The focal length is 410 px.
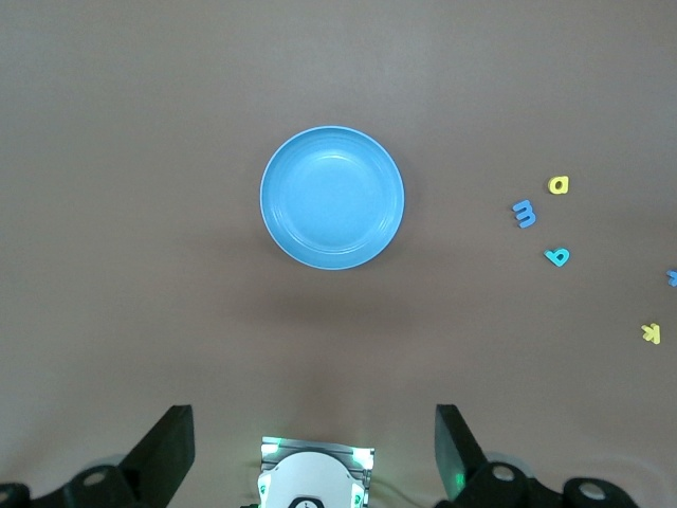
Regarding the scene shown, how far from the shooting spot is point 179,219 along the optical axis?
602 mm

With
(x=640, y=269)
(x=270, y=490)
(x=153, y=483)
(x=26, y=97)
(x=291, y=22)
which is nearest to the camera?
(x=153, y=483)

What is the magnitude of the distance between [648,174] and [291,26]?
525 mm

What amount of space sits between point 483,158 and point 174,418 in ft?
1.75

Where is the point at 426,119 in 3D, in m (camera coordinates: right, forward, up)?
(0.115, 0.553, 0.189)

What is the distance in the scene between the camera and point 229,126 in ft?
1.85

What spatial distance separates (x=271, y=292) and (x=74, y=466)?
0.51m

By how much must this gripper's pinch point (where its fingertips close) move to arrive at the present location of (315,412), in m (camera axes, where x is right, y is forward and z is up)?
(-0.034, 0.524, -0.196)

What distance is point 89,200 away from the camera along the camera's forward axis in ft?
1.96

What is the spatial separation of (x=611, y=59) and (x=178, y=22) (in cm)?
56.4

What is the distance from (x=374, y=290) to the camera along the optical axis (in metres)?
0.62

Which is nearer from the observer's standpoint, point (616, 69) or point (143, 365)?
point (616, 69)

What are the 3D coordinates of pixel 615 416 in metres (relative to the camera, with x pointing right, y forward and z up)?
(0.453, 0.673, -0.261)

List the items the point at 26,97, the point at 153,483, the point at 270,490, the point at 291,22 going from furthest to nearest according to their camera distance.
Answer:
the point at 270,490 > the point at 26,97 > the point at 291,22 > the point at 153,483

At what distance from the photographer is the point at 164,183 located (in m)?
0.59

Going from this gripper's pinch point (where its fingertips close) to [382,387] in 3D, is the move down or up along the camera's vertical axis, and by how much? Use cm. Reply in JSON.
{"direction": "down", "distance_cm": 14.9}

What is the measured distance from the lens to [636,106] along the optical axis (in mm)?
540

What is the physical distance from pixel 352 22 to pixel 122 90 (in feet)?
1.06

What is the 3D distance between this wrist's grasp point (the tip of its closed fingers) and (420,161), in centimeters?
46.5

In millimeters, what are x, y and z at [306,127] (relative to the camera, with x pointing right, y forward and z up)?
(-49, 561, 180)

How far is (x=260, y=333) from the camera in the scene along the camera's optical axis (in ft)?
2.13

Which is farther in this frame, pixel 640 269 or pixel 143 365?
pixel 143 365

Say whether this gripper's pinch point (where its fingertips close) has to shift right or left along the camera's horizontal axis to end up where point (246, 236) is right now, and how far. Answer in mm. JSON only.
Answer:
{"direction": "left", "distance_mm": 130}

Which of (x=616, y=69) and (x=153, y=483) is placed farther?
(x=616, y=69)

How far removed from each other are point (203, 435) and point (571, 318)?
25.11 inches

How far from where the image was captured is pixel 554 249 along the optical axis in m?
0.60

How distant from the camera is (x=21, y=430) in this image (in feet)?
2.35
